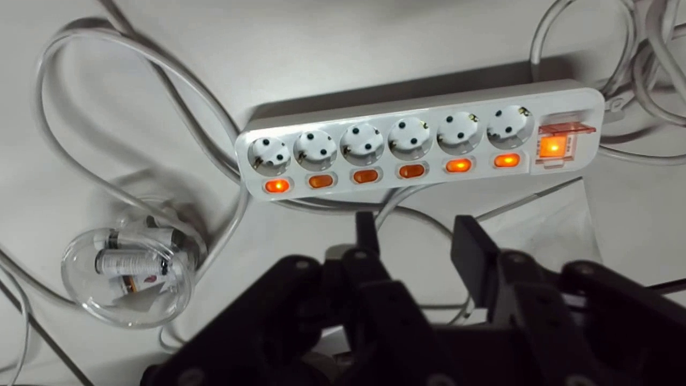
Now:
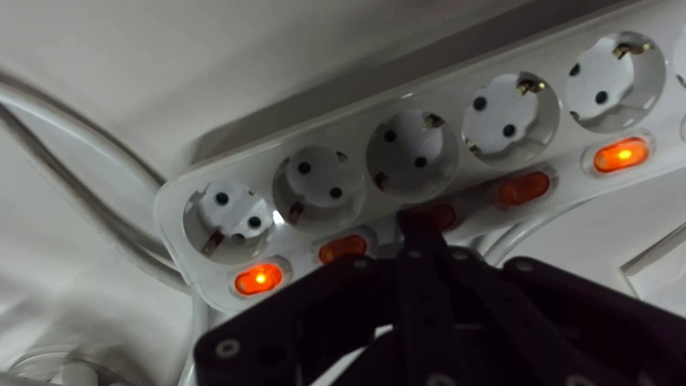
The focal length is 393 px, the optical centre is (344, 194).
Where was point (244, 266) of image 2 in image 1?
[271, 178]
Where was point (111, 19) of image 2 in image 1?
[225, 36]
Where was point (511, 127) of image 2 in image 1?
[415, 140]
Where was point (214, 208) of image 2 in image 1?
[261, 146]
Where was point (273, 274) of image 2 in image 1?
[285, 185]
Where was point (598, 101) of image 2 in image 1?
[459, 136]
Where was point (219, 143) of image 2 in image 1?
[268, 110]
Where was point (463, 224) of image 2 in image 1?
[381, 181]
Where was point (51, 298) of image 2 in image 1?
[161, 171]
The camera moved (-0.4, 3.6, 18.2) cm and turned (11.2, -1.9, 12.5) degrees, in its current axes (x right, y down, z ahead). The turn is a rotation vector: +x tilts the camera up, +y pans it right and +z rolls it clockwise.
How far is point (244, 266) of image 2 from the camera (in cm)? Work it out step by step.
Same point in image 1: (271, 178)
Lens distortion: small
Without the rotation = (271, 178) rotated by (-11.2, 1.9, -12.5) degrees = (290, 270)
Parallax in x = 290 - 244 = 46 px
Pixels from centre = 290 - 344 = -54 px
Depth = (focal length * move right - pixels from centre * move ahead) / parallax = (393 * (-0.4) - (-54) * 18.2) / 46 = (-157.2 - (-982.8)) / 46 = 825.6 / 46 = 17.9 cm
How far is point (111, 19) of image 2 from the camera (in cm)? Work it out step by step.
Same point in image 1: (225, 36)
Lens distortion: small
Without the rotation = (225, 36) rotated by (-11.2, 1.9, -12.5) degrees = (223, 146)
Parallax in y = 146 - 19 = 127 px
Pixels from centre = 146 - 194 = -48 px
Depth = (focal length * move down - pixels from centre * move ahead) / parallax = (393 * 3.6 - (-48) * 18.2) / 127 = (1414.8 - (-873.6)) / 127 = 2288.4 / 127 = 18.0 cm
